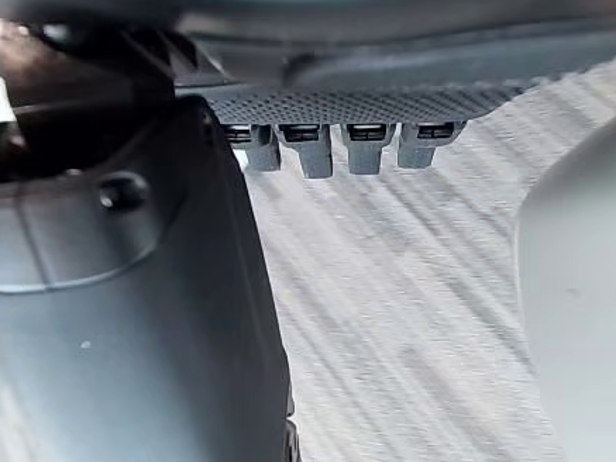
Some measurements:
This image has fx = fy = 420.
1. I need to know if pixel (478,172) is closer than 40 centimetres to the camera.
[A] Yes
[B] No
[B]
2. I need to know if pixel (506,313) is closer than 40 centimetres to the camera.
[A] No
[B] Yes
[A]
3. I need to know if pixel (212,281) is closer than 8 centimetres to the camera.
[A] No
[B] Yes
[B]
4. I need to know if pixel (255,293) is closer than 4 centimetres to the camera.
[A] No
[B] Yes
[A]
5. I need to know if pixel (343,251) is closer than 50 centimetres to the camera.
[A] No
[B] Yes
[A]
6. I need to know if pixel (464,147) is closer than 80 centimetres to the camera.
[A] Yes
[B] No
[A]
